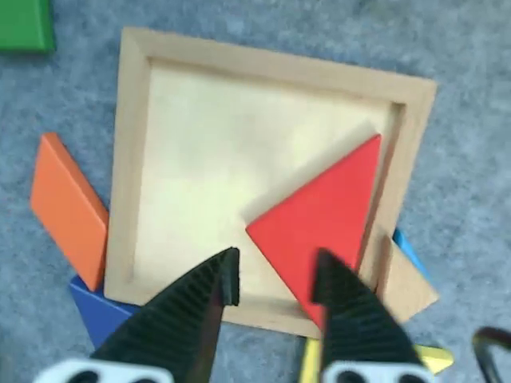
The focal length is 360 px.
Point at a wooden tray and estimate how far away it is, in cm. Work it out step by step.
Pixel: (226, 127)
Edge pixels: (231, 321), (280, 53)
Size in pixels = sqrt((280 - 231)^2 + (321 - 53)^2) = 272 px
True size: about 11.9 cm
Depth = focal length * true size / size in pixels = 360 * 11.9 / 272 = 15.8 cm
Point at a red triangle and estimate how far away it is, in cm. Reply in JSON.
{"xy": [323, 215], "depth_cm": 15.1}
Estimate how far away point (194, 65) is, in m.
0.141
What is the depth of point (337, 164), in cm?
14.7
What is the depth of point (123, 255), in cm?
16.3
